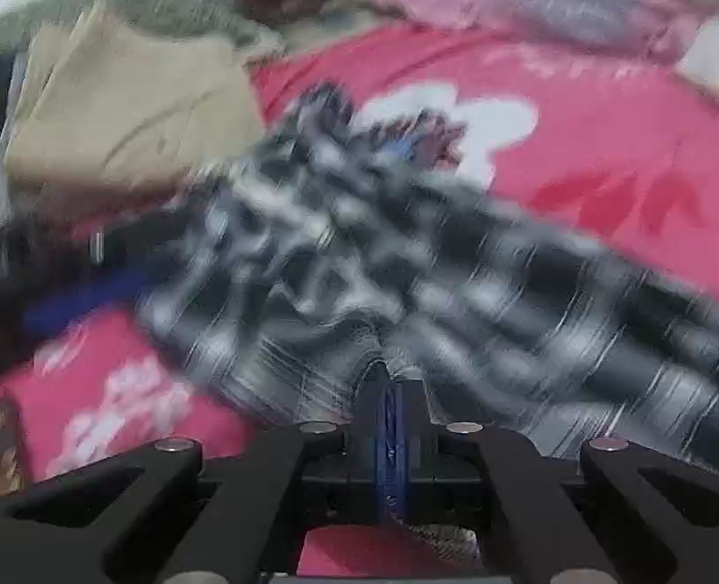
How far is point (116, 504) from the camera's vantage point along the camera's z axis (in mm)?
72

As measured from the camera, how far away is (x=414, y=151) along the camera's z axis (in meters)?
0.543

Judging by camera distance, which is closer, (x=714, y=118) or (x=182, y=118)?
(x=714, y=118)

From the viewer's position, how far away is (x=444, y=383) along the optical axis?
0.301 m

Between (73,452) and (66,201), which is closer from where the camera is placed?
(73,452)

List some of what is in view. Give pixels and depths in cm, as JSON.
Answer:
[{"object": "checked shirt", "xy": [486, 287], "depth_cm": 35.8}, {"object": "pink flowered cover", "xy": [708, 196], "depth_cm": 38.7}]

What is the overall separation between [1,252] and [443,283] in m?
0.246

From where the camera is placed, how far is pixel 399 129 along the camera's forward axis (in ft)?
1.915

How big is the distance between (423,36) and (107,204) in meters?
0.447

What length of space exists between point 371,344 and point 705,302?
0.168 meters

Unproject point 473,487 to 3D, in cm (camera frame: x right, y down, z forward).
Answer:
(1.6, 2.9, 9.3)

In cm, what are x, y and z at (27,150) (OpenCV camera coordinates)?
(-30.1, -12.1, 53.6)

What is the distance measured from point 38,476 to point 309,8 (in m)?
0.773

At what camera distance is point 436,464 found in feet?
0.328

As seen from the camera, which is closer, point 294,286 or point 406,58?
point 294,286

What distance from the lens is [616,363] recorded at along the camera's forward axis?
0.294m

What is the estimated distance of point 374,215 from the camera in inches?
16.97

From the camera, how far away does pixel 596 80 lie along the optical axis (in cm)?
56.4
